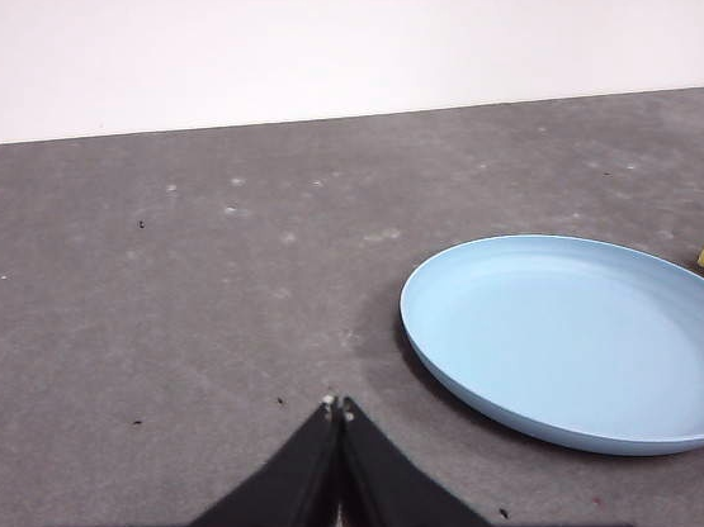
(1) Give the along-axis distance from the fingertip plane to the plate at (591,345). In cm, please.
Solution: 19 centimetres
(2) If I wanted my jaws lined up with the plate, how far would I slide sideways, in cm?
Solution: 15 centimetres right
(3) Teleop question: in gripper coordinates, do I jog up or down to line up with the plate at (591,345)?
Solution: down
